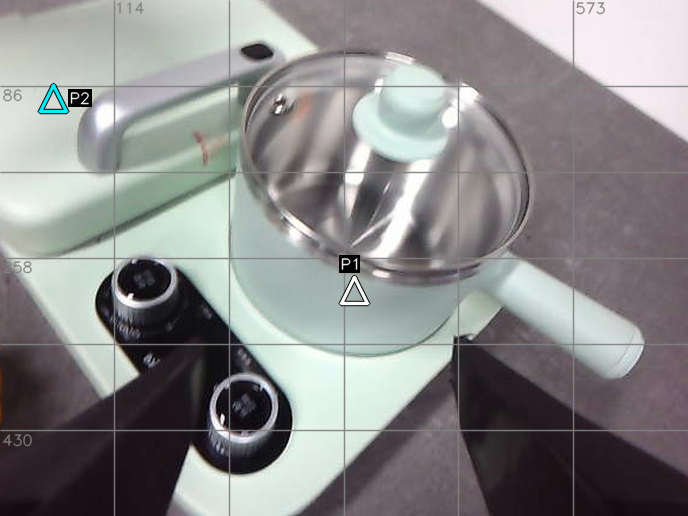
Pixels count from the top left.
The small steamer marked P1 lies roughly 13.0 centimetres from the fingertips.
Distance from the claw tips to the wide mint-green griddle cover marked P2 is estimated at 28.7 centimetres.
